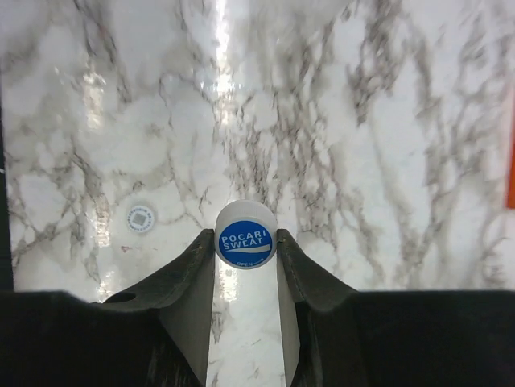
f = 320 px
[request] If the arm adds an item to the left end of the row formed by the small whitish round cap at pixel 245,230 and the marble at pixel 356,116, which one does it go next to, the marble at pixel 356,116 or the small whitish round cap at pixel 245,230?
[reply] The small whitish round cap
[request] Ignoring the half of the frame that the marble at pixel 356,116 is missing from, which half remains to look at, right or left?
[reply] Right
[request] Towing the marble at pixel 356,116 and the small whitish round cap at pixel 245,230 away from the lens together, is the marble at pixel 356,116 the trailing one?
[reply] No
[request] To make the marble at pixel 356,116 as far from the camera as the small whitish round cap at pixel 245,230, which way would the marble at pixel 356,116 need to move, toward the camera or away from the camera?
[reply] Toward the camera
